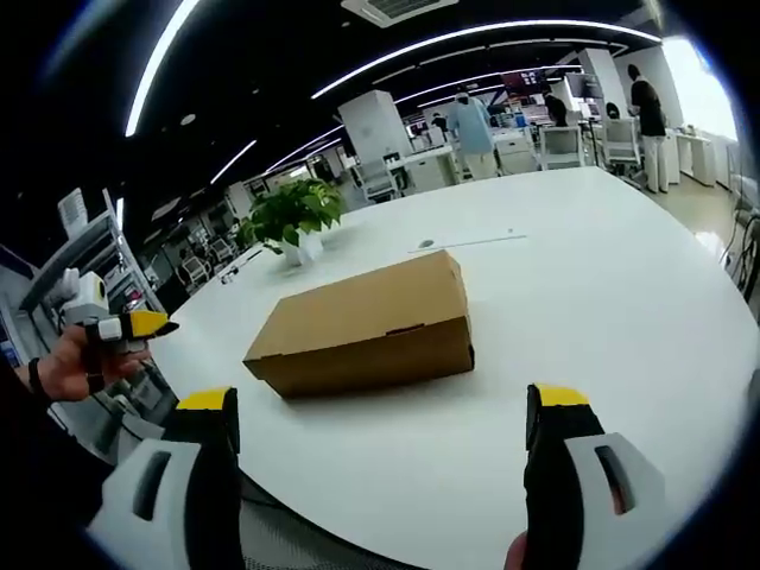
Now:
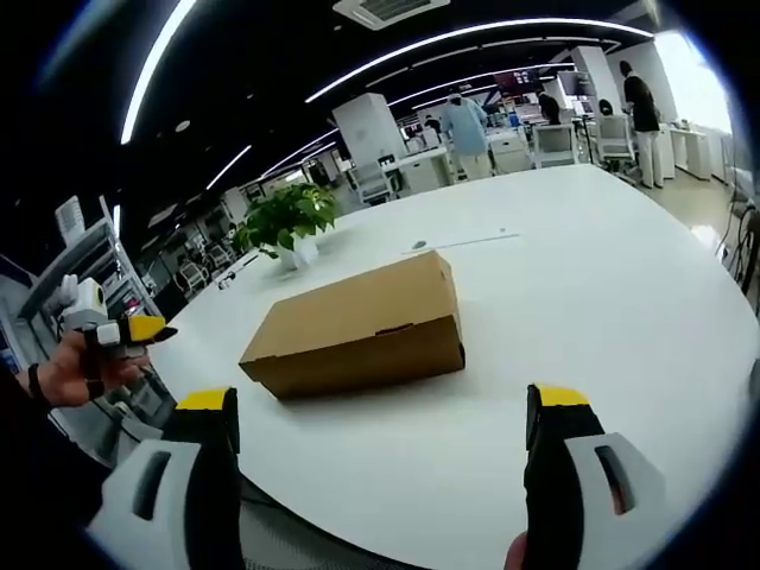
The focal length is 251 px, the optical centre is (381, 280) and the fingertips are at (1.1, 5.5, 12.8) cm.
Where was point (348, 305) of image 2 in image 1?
[357, 304]
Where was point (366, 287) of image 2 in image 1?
[374, 286]
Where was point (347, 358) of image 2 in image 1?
[353, 358]
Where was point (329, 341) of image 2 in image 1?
[337, 340]
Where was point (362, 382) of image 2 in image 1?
[368, 382]
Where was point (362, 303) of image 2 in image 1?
[371, 302]
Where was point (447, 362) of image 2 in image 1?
[456, 363]
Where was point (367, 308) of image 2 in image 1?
[375, 307]
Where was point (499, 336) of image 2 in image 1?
[506, 337]
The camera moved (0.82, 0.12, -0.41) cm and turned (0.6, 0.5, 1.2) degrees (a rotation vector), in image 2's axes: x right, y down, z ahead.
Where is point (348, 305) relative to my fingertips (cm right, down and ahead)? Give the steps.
Match in image 1: (357, 304)
Lens distortion: small
With the camera's turn undone = (357, 304) rotated by (-0.6, -0.5, -1.2) degrees = (355, 307)
Shift in x = 355 - 348 = 7 px, too small to triangulate
Estimated depth ≈ 32.0 cm
Right of the camera = (x - centre x) × depth / focal length = (348 - 381) × 32.0 / 251 = -4.2 cm
Down from the camera = (y - centre y) × depth / focal length = (305 - 280) × 32.0 / 251 = 3.2 cm
Offset = (right, down, depth) - fingertips = (-4.2, 3.2, 32.0) - (1.1, 5.5, 12.8) = (-5.3, -2.3, 19.2) cm
Between the fingers? no
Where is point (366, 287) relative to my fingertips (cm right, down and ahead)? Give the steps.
Match in image 1: (374, 286)
Lens distortion: small
With the camera's turn undone = (374, 286) rotated by (-0.6, -0.5, -1.2) degrees = (372, 289)
Shift in x = 372 - 366 = 6 px, too small to triangulate
Estimated depth ≈ 34.1 cm
Right of the camera = (x - centre x) × depth / focal length = (366 - 381) × 34.1 / 251 = -2.0 cm
Down from the camera = (y - centre y) × depth / focal length = (287 - 280) × 34.1 / 251 = 1.0 cm
Offset = (right, down, depth) - fingertips = (-2.0, 1.0, 34.1) - (1.1, 5.5, 12.8) = (-3.1, -4.5, 21.3) cm
Between the fingers? no
